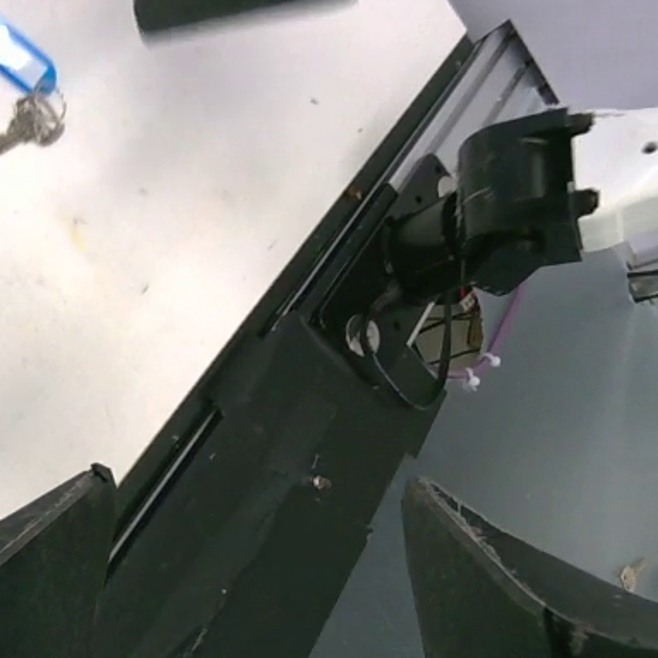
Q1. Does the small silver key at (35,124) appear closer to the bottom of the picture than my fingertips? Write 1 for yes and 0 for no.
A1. 0

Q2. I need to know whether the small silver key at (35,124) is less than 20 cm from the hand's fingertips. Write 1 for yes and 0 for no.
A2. 0

